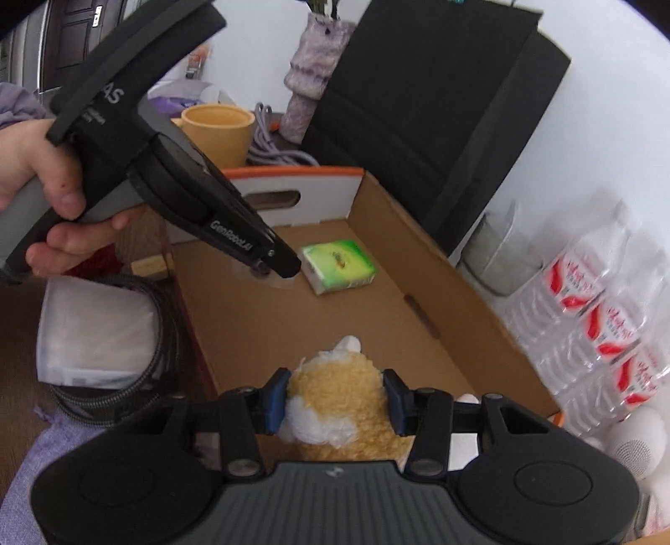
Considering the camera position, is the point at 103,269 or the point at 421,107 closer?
the point at 103,269

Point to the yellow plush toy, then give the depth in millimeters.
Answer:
(338, 403), 113 millimeters

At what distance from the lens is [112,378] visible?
144 mm

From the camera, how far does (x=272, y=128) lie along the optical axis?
499 millimetres

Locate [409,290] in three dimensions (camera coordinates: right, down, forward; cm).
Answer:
(7.7, -1.2, 32.5)

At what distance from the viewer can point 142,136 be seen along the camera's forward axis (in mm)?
87

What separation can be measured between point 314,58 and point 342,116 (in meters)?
0.14

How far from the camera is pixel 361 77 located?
1.002 ft

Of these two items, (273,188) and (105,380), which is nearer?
(105,380)

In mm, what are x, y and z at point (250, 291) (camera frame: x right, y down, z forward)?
(-78, -10, 274)

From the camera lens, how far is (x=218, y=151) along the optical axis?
0.33 meters

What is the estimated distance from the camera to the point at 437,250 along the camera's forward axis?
29.0cm

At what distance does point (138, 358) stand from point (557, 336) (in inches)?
13.85

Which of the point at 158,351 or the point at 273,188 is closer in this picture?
the point at 158,351

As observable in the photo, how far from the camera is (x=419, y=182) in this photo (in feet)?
0.92

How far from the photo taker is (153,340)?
6.87 inches

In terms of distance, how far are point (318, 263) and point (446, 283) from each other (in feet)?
0.41

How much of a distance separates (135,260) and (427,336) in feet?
0.98
